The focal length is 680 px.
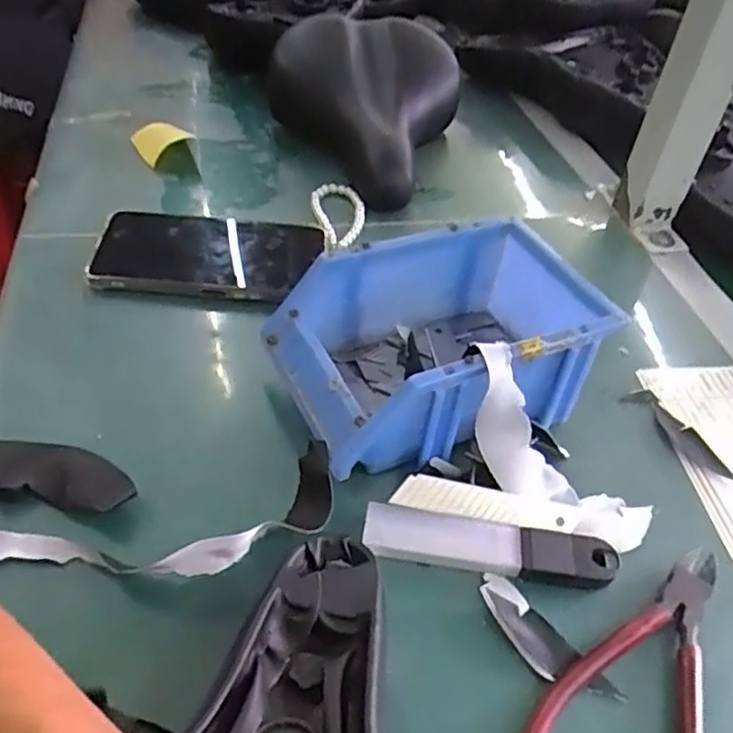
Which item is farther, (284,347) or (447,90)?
(447,90)

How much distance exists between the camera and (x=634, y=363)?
483 mm

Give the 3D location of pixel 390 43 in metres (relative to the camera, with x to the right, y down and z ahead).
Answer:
(0.025, -0.328, 0.691)

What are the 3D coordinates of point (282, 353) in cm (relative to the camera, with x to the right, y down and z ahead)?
(-5.0, -0.8, 40.7)

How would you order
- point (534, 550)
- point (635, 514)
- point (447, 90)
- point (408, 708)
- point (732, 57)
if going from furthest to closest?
point (447, 90)
point (732, 57)
point (635, 514)
point (534, 550)
point (408, 708)

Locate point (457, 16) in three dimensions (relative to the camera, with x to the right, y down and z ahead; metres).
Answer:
(0.141, -0.541, 1.051)

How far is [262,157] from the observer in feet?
2.154

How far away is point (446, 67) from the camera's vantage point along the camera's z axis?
26.73 inches

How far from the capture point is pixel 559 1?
2.676 feet

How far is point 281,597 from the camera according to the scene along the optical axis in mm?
280

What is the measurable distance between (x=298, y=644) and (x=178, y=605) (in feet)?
0.275

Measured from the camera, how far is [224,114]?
0.746 m

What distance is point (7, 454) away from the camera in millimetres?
365

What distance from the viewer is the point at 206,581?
1.077 feet

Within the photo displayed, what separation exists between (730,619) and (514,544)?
107mm

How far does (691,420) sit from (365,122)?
407mm

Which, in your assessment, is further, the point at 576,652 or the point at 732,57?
the point at 732,57

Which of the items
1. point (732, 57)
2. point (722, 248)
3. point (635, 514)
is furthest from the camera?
point (722, 248)

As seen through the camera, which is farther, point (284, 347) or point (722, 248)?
point (722, 248)

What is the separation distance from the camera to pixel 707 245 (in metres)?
0.599

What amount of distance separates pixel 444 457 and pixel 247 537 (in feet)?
0.393

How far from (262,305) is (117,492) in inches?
7.18

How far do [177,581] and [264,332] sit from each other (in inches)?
6.26
